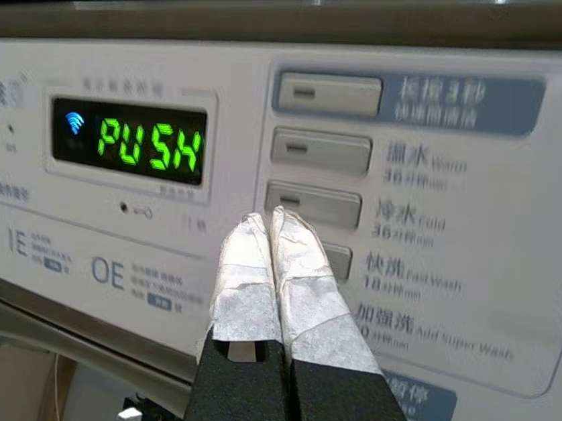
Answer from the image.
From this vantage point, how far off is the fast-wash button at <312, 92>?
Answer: I'd estimate 14.5 centimetres.
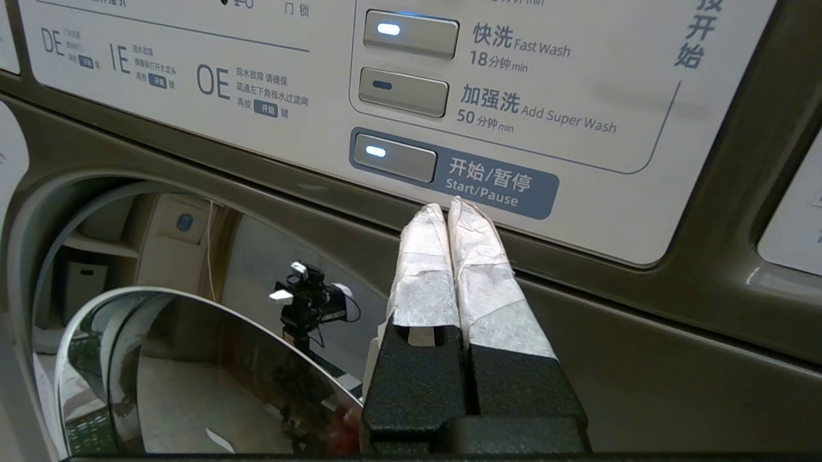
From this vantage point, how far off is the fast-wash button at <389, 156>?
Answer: I'd estimate 15.4 centimetres.
